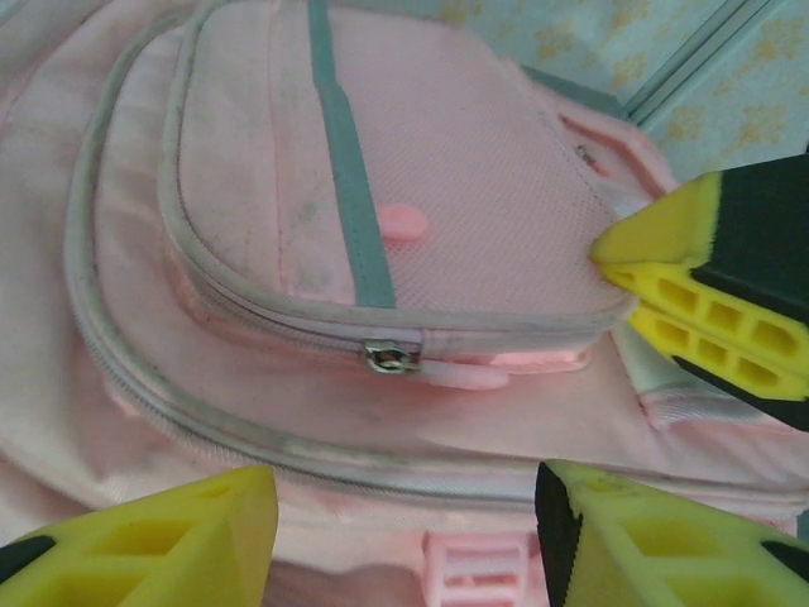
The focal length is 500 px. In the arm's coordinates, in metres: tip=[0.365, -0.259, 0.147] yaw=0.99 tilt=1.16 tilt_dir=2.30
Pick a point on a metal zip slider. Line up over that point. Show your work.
Metal zip slider: at (393, 358)
Where the gripper would land: (311, 540)
Error right in the picture ≈ 0.006 m
Error up in the picture ≈ 0.039 m
Picture right, in the arm's axes = (cos(yaw), sin(yaw)) = (cos(0.99), sin(0.99)) = (0.549, 0.836)
Picture up, in the arm's axes = (-sin(yaw), cos(yaw)) = (-0.836, 0.549)
Move = error right * picture right + error up * picture up = 0.006 * (0.549, 0.836) + 0.039 * (-0.836, 0.549) = (-0.029, 0.026) m
Target = tip + move = (0.365, -0.259) + (-0.029, 0.026) = (0.336, -0.233) m
Distance to move = sqrt((-0.029)^2 + 0.026^2) = 0.039 m
Lined up before the move (within 0.02 m)? 0.039 >= 0.02, so no
